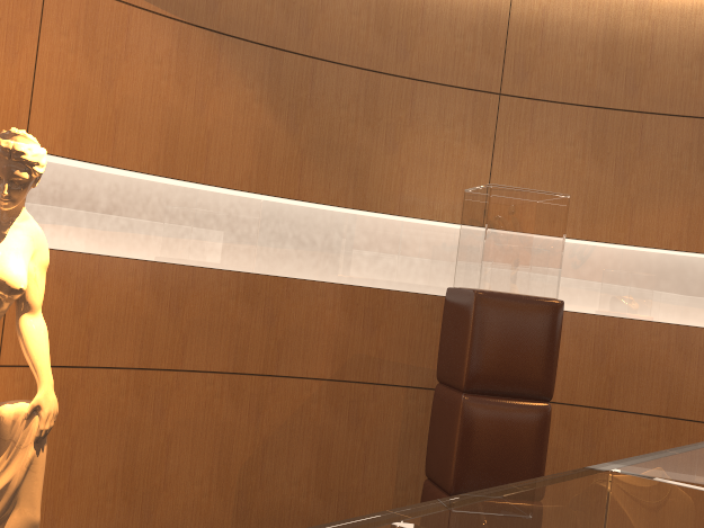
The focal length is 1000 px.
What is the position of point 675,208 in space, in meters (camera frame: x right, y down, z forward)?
(1.79, -0.30, 5.56)

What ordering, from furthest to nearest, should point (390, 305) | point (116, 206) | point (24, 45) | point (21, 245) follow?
point (390, 305), point (116, 206), point (24, 45), point (21, 245)

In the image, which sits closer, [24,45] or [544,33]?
[24,45]

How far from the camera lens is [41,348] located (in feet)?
11.5

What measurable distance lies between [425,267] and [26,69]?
235 centimetres

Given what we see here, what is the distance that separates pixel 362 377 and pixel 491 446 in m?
0.96

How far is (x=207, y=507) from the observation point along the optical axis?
4.99 metres

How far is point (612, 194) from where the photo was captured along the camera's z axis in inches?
220

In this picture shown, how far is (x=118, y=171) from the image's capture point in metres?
4.58

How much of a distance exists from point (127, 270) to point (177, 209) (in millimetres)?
392

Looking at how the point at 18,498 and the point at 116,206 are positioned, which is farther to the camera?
the point at 116,206

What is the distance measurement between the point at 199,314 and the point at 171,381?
1.15 feet

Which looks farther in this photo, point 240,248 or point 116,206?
point 240,248

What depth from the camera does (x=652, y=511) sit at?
120 cm

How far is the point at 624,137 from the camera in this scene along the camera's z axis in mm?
5595

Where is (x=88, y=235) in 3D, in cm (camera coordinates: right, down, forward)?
(-119, -13, 448)

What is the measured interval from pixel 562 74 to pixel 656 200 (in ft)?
2.86

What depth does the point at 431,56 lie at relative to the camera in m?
5.46

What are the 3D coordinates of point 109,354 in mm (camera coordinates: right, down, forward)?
(-1121, 417, 4601)

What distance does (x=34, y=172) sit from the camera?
3.34 meters

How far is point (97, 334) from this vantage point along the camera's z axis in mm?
4549

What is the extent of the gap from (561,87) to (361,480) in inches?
95.9

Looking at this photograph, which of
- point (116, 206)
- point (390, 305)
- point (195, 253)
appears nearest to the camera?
point (116, 206)
